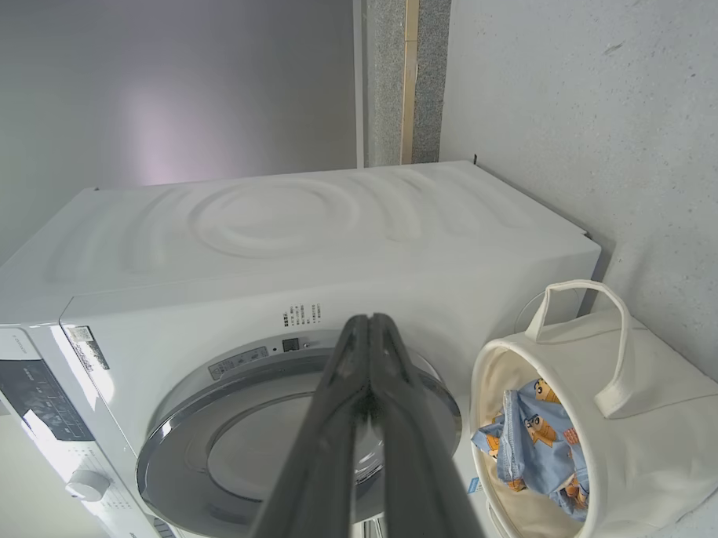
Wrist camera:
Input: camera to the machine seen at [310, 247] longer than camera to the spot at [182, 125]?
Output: No
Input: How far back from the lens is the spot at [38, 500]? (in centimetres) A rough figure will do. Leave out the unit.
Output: 150
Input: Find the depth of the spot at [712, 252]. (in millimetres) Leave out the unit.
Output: 403
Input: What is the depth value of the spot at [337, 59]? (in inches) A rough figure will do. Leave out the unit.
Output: 46
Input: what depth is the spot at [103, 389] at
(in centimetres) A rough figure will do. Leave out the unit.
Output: 46
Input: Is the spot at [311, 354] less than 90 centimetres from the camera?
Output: Yes
